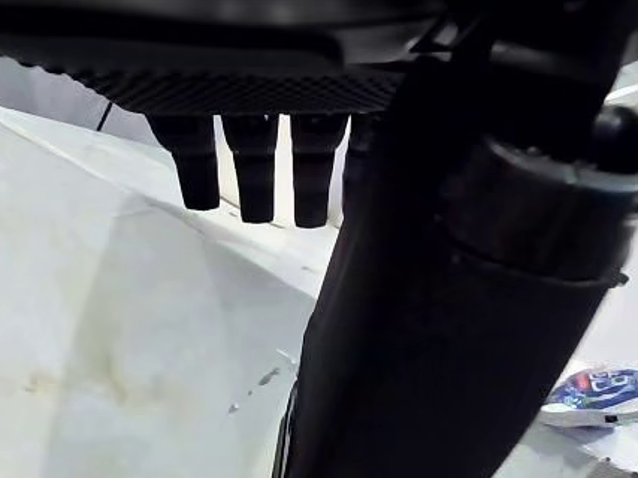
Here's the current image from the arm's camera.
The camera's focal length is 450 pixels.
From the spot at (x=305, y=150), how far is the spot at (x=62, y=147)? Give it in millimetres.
124 mm

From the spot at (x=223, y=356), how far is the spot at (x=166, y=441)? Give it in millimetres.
46 mm

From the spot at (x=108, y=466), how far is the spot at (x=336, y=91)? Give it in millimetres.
198 mm

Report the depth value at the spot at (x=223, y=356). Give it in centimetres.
18.8 cm

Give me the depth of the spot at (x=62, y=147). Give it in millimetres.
192 mm

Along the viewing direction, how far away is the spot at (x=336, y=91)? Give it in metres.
0.073 m

